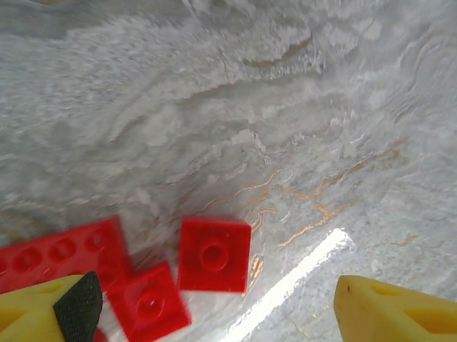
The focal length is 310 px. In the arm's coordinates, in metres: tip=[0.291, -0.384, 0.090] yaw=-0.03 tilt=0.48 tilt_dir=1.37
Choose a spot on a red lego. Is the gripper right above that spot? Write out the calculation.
Red lego: at (215, 249)
Spot straight below the gripper: (205, 257)
Gap right in the picture ≈ 0.004 m
Gap up in the picture ≈ 0.003 m
Picture right, in the arm's axes = (cos(yaw), sin(yaw)) = (cos(-0.03), sin(-0.03)) = (1.000, -0.030)
Picture up, in the arm's axes = (-sin(yaw), cos(yaw)) = (0.030, 1.000)
Move = gap right · picture right + gap up · picture up = 0.004 · (1.000, -0.030) + 0.003 · (0.030, 1.000) = (0.004, 0.003) m
Target = tip + move = (0.291, -0.384) + (0.004, 0.003) = (0.295, -0.381) m
Length of the move = √(0.004² + 0.003²) = 0.005 m
Lined up (within 0.02 m)? 0.005 < 0.02, so yes
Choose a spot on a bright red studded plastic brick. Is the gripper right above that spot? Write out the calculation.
Bright red studded plastic brick: at (94, 247)
Spot straight below the gripper: (205, 257)
Gap right in the picture ≈ -0.050 m
Gap up in the picture ≈ 0.004 m
Picture right, in the arm's axes = (cos(yaw), sin(yaw)) = (cos(-0.03), sin(-0.03)) = (1.000, -0.030)
Picture up, in the arm's axes = (-sin(yaw), cos(yaw)) = (0.030, 1.000)
Move = gap right · picture right + gap up · picture up = -0.050 · (1.000, -0.030) + 0.004 · (0.030, 1.000) = (-0.050, 0.005) m
Target = tip + move = (0.291, -0.384) + (-0.050, 0.005) = (0.241, -0.379) m
Length of the move = √((-0.050)² + 0.005²) = 0.050 m
Lined up (within 0.02 m)? 0.050 ≥ 0.02, so no
